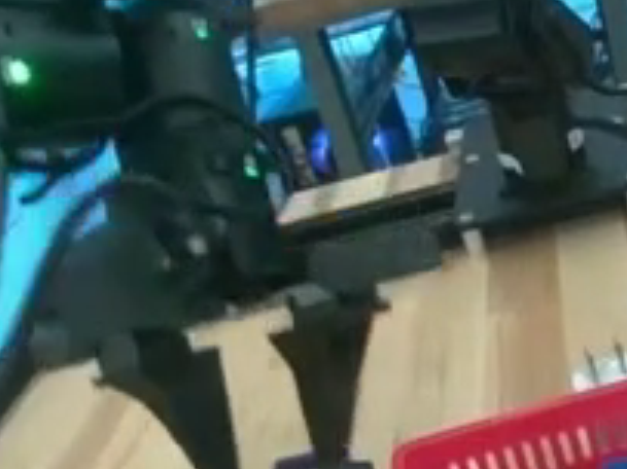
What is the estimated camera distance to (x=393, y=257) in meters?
0.379

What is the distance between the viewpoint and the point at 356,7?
194.0 centimetres

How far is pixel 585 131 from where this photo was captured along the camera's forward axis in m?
0.648

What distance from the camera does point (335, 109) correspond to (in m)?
2.016

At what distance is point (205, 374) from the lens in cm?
45.1

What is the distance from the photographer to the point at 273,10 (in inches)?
78.38

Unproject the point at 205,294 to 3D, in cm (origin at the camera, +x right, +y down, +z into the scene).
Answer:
(-4.1, 2.4, 41.0)

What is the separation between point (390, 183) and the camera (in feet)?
2.659

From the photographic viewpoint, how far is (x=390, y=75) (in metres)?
2.759

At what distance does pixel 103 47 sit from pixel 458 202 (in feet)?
1.066

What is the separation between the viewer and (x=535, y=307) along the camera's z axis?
55.2 cm

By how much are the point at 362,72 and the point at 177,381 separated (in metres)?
1.865

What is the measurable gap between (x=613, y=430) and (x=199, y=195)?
0.180 meters

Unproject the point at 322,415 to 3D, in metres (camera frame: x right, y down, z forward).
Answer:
(0.005, 0.073, 0.408)

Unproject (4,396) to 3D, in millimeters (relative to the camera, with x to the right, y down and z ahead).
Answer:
(-191, 104, 673)
